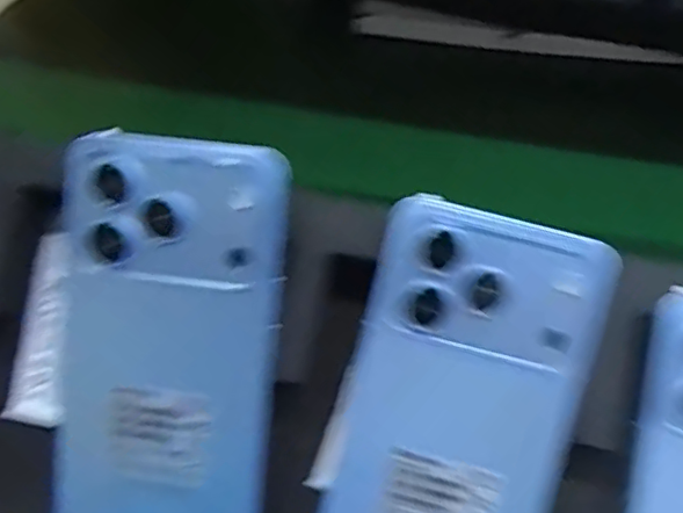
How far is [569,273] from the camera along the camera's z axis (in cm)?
23.0

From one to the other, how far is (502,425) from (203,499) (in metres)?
0.112

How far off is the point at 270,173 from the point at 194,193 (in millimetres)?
27

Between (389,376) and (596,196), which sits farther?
(596,196)

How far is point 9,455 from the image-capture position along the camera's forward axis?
27.1 cm

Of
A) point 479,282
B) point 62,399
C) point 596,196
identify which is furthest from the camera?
point 596,196

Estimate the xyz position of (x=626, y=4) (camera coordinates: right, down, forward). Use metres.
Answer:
(0.293, -0.257, 0.677)

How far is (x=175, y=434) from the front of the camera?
247 mm

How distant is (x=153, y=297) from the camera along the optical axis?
0.795 feet

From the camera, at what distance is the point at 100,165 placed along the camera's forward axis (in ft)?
0.778

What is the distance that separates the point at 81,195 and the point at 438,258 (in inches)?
5.00

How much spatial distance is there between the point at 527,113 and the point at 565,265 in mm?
553

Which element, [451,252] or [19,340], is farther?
[19,340]

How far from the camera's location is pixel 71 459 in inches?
10.15

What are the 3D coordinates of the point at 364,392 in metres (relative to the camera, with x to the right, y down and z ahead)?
(0.009, 0.049, 0.241)

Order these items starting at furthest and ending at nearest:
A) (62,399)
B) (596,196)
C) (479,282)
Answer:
(596,196)
(62,399)
(479,282)

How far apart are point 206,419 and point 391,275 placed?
84 millimetres

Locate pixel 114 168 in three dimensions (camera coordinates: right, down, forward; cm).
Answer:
(-7.8, -3.0, 23.6)

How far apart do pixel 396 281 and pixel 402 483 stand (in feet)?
0.239

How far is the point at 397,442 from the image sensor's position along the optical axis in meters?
0.240

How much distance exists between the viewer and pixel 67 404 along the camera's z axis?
0.850 feet

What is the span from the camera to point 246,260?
0.235m

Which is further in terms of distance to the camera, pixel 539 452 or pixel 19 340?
pixel 19 340
